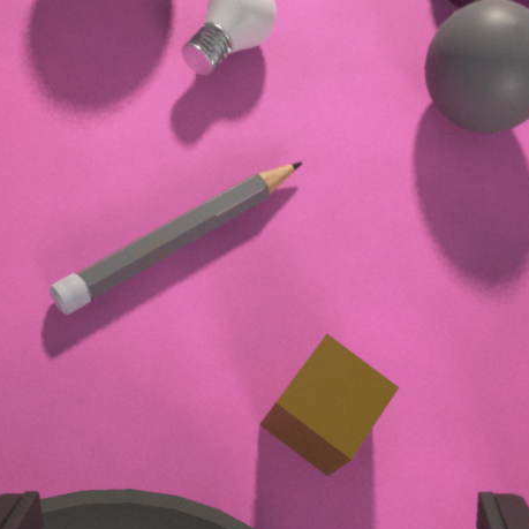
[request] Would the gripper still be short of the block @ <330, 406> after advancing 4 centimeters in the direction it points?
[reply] yes
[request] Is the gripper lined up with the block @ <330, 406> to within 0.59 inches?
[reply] no
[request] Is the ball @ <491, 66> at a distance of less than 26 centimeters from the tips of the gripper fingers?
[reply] yes
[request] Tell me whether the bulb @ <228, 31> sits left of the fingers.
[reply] yes
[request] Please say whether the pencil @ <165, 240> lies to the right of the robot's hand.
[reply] no
